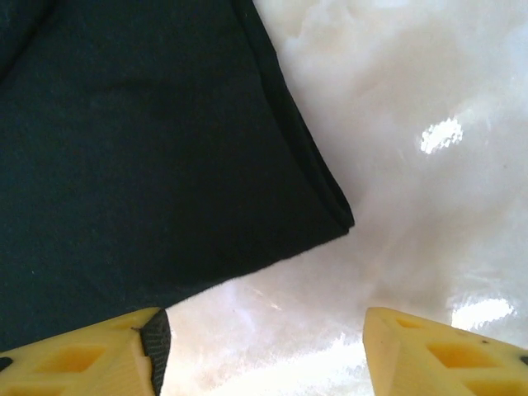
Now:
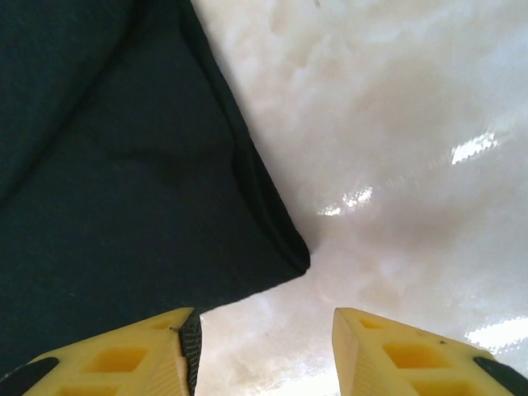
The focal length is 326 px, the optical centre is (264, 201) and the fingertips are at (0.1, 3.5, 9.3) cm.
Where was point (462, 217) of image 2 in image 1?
[479, 219]
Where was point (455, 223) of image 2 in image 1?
[471, 225]
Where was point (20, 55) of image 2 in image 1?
out of view
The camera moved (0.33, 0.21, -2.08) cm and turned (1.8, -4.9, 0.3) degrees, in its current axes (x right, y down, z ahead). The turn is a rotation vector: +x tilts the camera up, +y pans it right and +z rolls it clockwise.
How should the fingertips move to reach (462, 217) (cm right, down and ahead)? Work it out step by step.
Match in image 1: (479, 219)
Lens distortion: small
With the camera's turn undone = (479, 219) rotated by (-1.8, 4.9, -0.3) degrees = (522, 230)
Parallax in x = 522 - 462 = 60 px
Pixels from centre = 522 - 264 = 258 px
Depth = (focal length · move right - pixels from centre · move ahead) / parallax = (326 · 0.33 - 258 · (-2.08)) / 60 = (107.58 - (-536.64)) / 60 = 644.22 / 60 = 10.7 cm
Right of the camera = (x - centre x) · depth / focal length = (462 - 264) · 10.7 / 326 = 6.5 cm
Down from the camera = (y - centre y) · depth / focal length = (217 - 201) · 10.7 / 326 = 0.5 cm
From the fingertips = (right, down, depth) - fingertips = (6.5, 0.5, 10.7) - (0.1, 3.5, 9.3) = (6.4, -3.0, 1.4) cm
If I closed now, would that point be between the fingertips? no
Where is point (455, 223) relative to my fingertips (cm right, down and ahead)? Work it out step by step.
Match in image 1: (471, 225)
Lens distortion: small
With the camera's turn undone = (471, 225) rotated by (-1.8, 4.9, -0.3) degrees = (513, 236)
Parallax in x = 513 - 455 = 58 px
Pixels from centre = 513 - 264 = 249 px
Depth = (focal length · move right - pixels from centre · move ahead) / parallax = (326 · 0.33 - 249 · (-2.08)) / 58 = (107.58 - (-517.92)) / 58 = 625.5 / 58 = 10.8 cm
Right of the camera = (x - centre x) · depth / focal length = (455 - 264) · 10.8 / 326 = 6.3 cm
Down from the camera = (y - centre y) · depth / focal length = (223 - 201) · 10.8 / 326 = 0.7 cm
From the fingertips = (right, down, depth) - fingertips = (6.3, 0.7, 10.8) - (0.1, 3.5, 9.3) = (6.2, -2.8, 1.5) cm
If I closed now, would that point be between the fingertips? no
